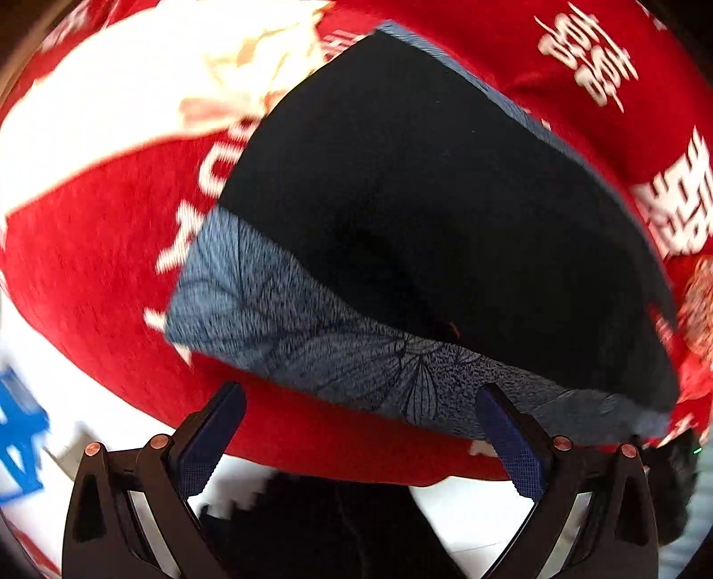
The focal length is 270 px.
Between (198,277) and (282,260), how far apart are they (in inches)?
1.42

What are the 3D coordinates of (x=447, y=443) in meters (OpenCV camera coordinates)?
(0.057, 0.088, 0.149)

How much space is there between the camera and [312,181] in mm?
115

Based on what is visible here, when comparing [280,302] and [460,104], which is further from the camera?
[460,104]

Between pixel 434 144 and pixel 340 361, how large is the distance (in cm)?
13.7

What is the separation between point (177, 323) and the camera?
9.5 centimetres

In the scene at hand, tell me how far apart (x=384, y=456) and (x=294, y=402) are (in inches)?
2.50

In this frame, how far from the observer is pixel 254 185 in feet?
0.351

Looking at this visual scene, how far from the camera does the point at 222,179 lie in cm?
12.2

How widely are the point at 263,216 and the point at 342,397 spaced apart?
84 mm

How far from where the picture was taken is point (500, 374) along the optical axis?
13.0 cm

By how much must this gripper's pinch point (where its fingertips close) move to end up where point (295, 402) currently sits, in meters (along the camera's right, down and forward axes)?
(-0.030, 0.016, 0.000)

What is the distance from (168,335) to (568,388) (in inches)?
9.45

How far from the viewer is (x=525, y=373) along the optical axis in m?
0.136

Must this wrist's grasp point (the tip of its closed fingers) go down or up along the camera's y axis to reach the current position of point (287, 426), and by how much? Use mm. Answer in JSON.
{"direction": "down", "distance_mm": 31}

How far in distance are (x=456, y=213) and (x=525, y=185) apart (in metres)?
0.091

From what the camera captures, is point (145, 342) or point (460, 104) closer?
point (145, 342)

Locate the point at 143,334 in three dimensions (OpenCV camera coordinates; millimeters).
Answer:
(-114, 17, 115)

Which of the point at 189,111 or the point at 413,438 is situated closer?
the point at 189,111

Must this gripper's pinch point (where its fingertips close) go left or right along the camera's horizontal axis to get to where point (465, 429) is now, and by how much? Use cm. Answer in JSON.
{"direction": "right", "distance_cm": 6.1}

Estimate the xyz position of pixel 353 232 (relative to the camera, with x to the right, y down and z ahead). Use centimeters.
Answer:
(-0.1, -3.1, 11.8)

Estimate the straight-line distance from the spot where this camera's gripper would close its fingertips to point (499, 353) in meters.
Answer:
0.078

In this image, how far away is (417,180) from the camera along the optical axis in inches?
5.29

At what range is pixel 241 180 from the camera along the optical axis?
0.106m

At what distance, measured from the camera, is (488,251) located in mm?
141
